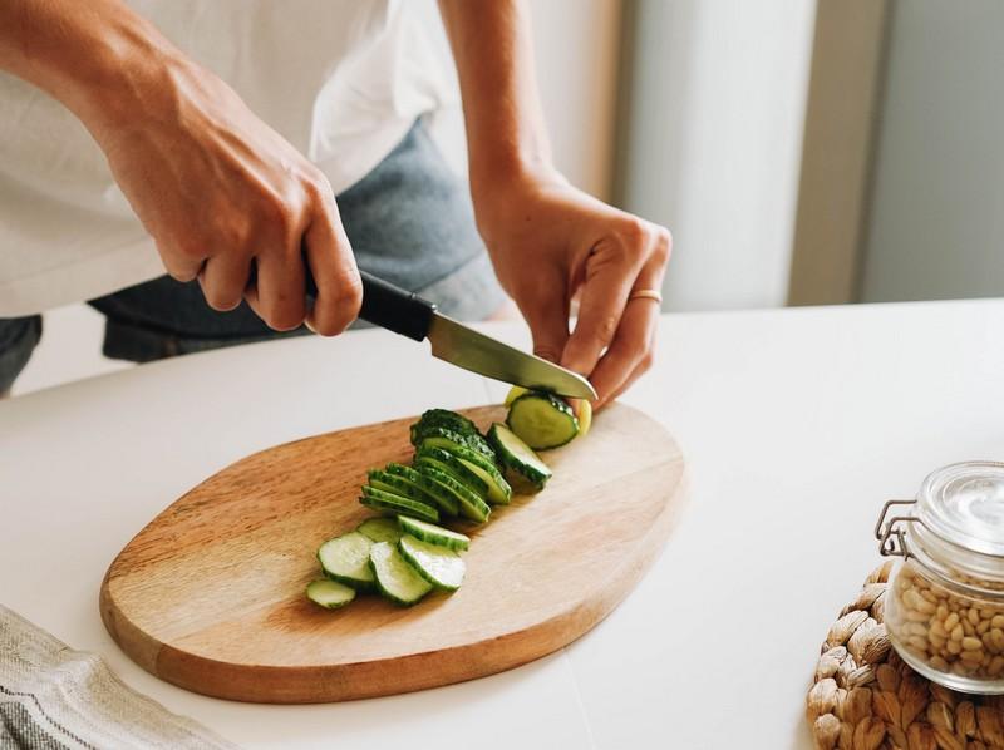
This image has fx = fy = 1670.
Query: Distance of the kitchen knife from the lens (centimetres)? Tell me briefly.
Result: Approximately 98.5 centimetres.
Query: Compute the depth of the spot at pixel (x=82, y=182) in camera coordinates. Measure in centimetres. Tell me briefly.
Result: Close to 109.7 centimetres.
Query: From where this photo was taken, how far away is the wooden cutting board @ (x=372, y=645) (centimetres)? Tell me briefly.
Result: Looks like 82.8 centimetres.
